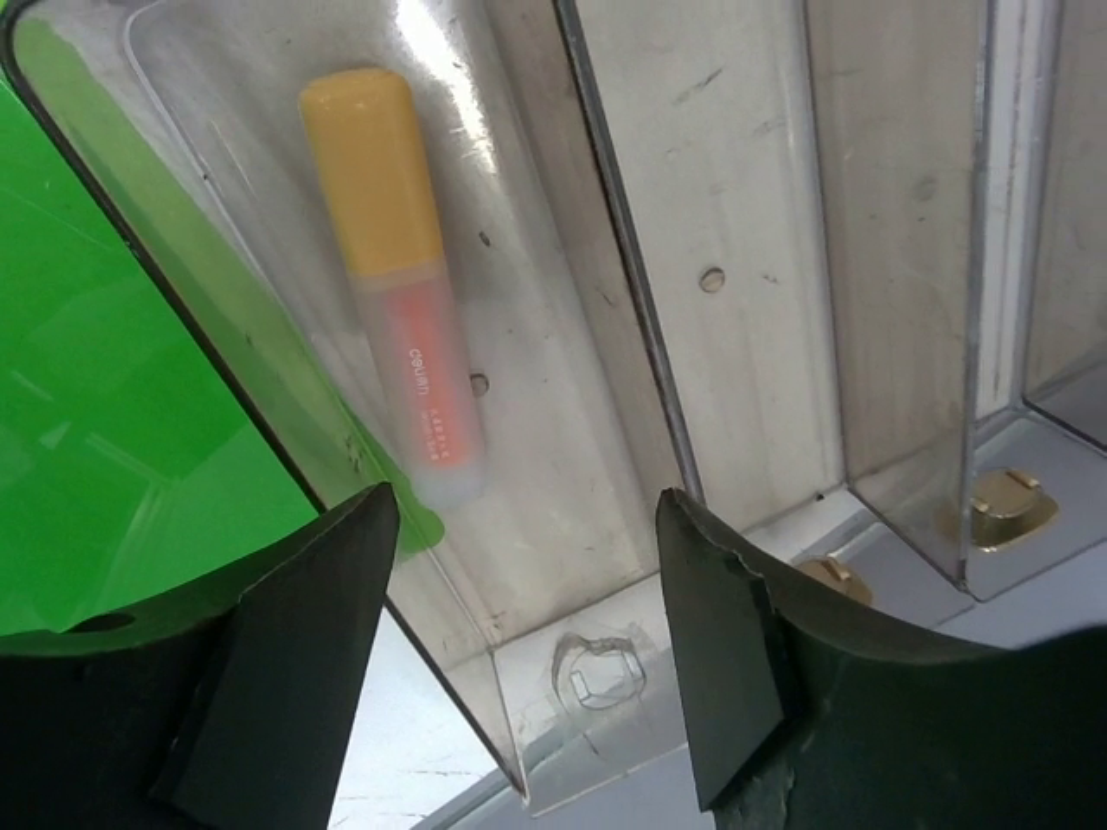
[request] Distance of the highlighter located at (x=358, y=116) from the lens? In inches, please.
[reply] 5.5 inches
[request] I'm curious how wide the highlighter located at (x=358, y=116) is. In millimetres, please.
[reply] 23 millimetres
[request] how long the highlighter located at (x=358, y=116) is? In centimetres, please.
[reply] 11.6 centimetres
